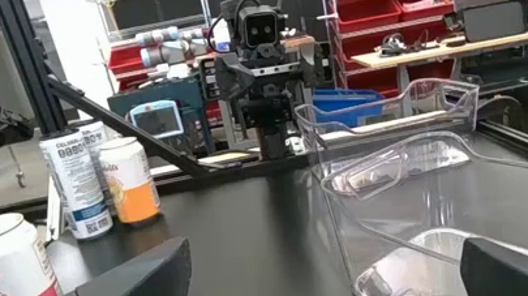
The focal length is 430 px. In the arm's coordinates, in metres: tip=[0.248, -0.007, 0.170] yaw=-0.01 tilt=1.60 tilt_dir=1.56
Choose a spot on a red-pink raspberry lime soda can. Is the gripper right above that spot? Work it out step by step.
Red-pink raspberry lime soda can: at (0, 257)
Spot straight below the gripper: below the picture
Offset right in the picture ≈ -0.258 m
Offset up in the picture ≈ 0.198 m
Picture right, in the arm's axes = (cos(yaw), sin(yaw)) = (cos(-0.01), sin(-0.01)) = (1.000, -0.010)
Picture up, in the arm's axes = (-sin(yaw), cos(yaw)) = (0.010, 1.000)
Move = offset right × picture right + offset up × picture up = -0.258 × (1.000, -0.010) + 0.198 × (0.010, 1.000) = (-0.256, 0.201) m
New position = tip + move = (0.248, -0.007) + (-0.256, 0.201) = (-0.008, 0.194) m
Distance to move = √((-0.256)² + 0.201²) = 0.325 m
Lined up (within 0.02 m)? 0.325 ≥ 0.02, so no
